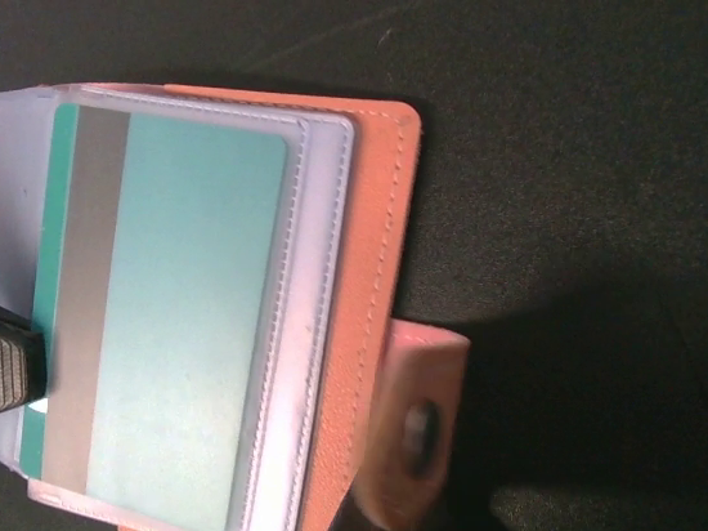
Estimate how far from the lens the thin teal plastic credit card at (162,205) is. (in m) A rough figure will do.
0.10m
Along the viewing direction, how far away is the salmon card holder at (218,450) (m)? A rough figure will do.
0.10m
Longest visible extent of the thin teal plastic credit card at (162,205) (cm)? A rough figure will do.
9cm
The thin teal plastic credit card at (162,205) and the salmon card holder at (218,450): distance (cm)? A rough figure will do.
5cm
